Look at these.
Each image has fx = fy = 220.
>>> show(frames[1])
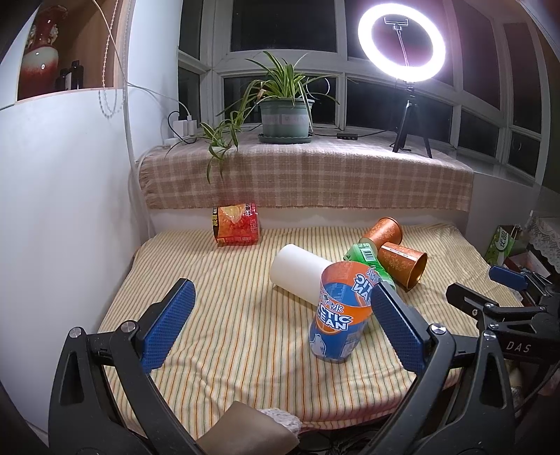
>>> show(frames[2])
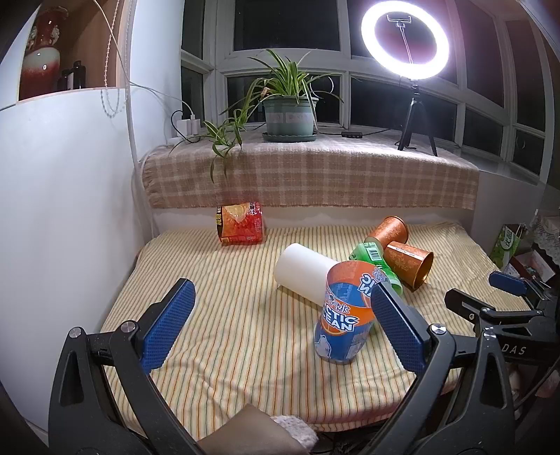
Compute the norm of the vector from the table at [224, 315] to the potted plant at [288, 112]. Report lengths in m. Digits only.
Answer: 0.454
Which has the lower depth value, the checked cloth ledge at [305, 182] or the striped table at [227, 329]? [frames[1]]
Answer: striped table
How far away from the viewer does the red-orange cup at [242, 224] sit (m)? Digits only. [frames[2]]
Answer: 0.426
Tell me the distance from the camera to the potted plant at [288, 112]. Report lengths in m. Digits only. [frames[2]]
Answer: 0.473
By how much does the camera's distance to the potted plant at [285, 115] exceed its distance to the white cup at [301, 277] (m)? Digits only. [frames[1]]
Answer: 0.185
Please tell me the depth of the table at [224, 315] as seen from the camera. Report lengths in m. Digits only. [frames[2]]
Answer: 0.295
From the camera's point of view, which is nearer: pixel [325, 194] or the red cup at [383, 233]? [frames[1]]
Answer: red cup at [383, 233]
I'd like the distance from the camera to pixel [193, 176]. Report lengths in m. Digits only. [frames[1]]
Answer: 0.450
